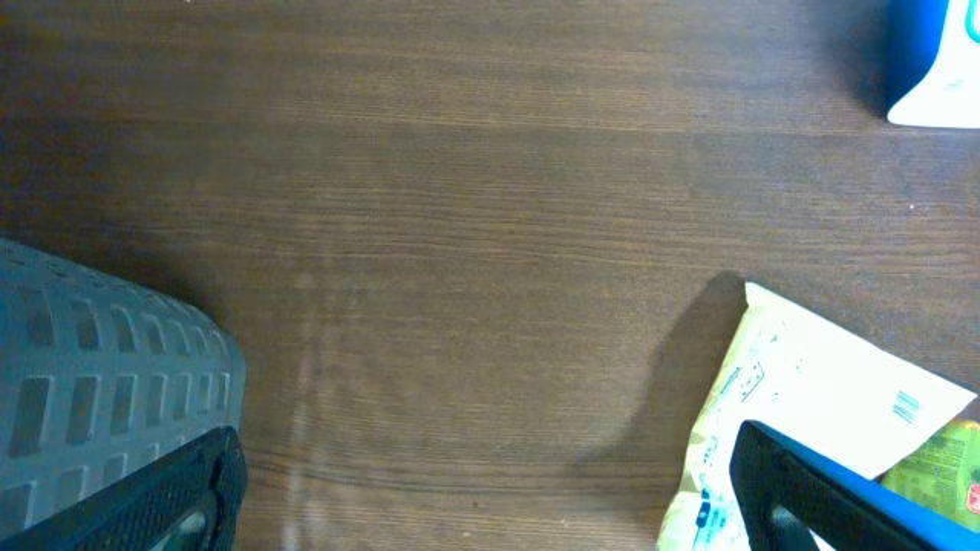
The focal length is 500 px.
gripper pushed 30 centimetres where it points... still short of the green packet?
No
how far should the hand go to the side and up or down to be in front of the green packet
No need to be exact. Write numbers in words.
Right by twenty-six centimetres, down by sixteen centimetres
